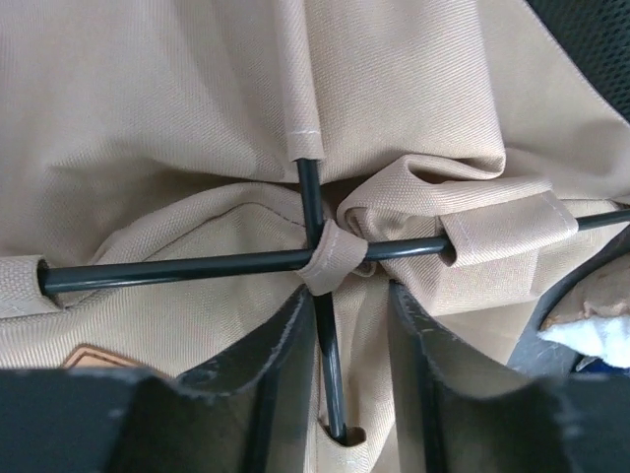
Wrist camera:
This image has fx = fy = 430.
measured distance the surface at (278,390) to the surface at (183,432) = 3 centimetres
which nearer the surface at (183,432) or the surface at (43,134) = the surface at (183,432)
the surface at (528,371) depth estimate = 47 centimetres
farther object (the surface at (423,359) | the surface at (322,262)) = the surface at (322,262)
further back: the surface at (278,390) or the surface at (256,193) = the surface at (256,193)
